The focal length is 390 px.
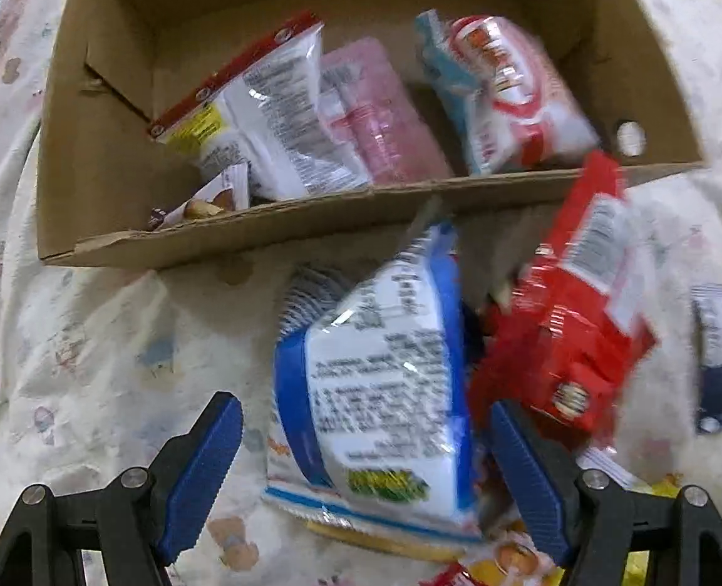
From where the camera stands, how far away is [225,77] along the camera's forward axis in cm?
15.5

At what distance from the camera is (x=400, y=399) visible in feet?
0.362

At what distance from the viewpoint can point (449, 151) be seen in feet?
0.659

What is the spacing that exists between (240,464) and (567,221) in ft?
0.563

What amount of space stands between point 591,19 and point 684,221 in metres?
0.145

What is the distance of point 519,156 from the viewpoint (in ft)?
0.481

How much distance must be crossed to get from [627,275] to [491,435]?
0.228 feet

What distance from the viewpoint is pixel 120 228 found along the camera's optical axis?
0.156 metres

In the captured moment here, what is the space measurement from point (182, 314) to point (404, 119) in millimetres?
159

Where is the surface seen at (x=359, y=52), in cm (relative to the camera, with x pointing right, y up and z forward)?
(-0.1, 14.6, 20.3)

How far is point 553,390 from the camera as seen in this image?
10.4 cm

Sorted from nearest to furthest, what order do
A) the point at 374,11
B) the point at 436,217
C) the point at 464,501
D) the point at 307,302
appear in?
the point at 464,501 < the point at 436,217 < the point at 307,302 < the point at 374,11

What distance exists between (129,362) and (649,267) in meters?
0.299

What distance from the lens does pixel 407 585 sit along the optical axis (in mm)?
144

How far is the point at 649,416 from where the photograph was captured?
0.533 feet

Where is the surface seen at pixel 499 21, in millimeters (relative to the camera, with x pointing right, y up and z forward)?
(67, 134, 146)

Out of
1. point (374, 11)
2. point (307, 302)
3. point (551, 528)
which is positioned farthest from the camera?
point (374, 11)

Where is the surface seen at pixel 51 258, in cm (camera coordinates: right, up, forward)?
(-11.0, 1.3, 10.4)

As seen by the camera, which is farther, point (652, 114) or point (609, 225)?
point (652, 114)

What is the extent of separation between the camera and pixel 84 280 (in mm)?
183

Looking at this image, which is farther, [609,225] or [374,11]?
[374,11]

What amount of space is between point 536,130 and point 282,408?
15.0 centimetres

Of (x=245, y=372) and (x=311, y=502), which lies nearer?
(x=311, y=502)
